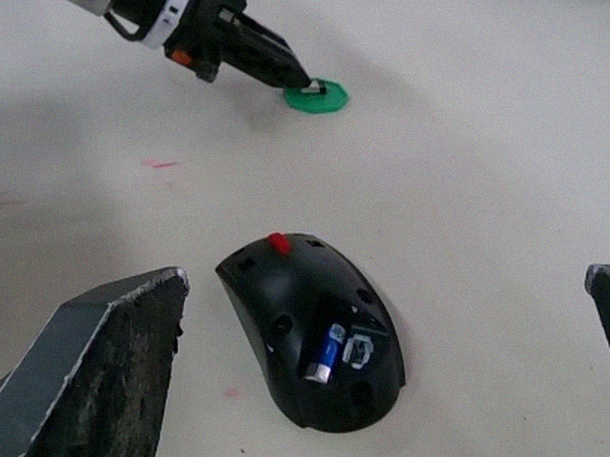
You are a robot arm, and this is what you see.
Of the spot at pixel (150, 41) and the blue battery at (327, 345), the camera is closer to the blue battery at (327, 345).
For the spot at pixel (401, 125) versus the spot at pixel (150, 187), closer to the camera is the spot at pixel (150, 187).
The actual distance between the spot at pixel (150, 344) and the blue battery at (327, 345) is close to 15.3 cm.
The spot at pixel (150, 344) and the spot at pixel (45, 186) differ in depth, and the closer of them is the spot at pixel (150, 344).
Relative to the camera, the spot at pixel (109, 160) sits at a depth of 36.6 cm.
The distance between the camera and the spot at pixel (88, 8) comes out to 35.3 cm.
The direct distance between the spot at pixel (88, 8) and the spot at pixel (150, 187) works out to 11.3 cm.
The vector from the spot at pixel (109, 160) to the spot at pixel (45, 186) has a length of 4.1 cm.
